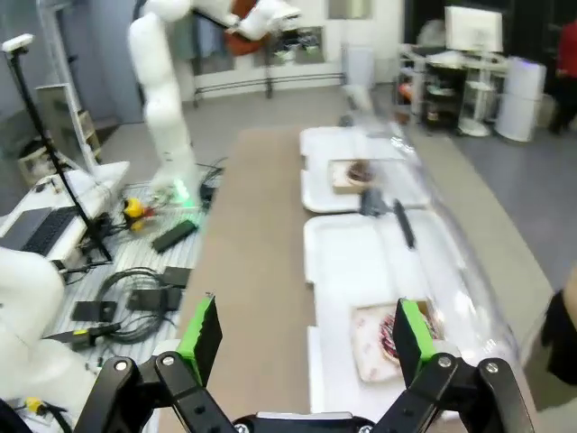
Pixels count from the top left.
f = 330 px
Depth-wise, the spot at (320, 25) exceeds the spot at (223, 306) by 117 inches.
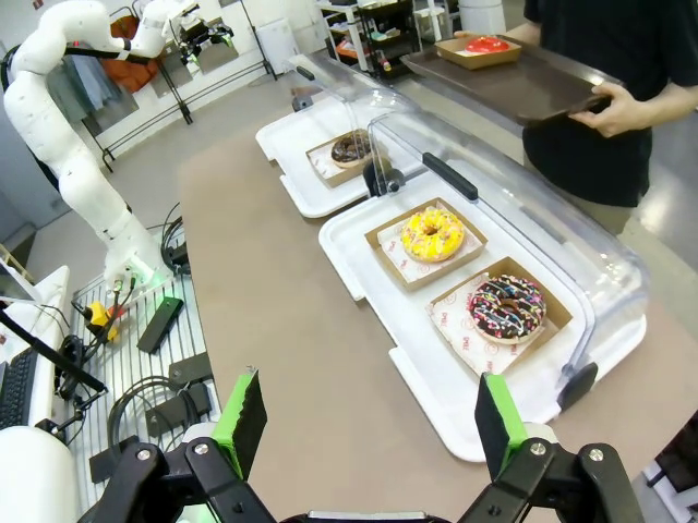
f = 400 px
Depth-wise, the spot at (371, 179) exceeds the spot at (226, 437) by 22 inches.
